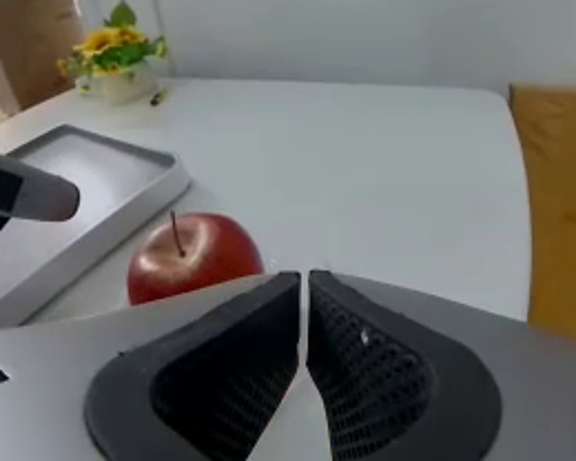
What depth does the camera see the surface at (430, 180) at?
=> About 30.2 cm
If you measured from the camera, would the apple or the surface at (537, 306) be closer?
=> The apple
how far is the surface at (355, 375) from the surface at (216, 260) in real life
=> About 10.3 cm
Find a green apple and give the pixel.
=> Not in this picture
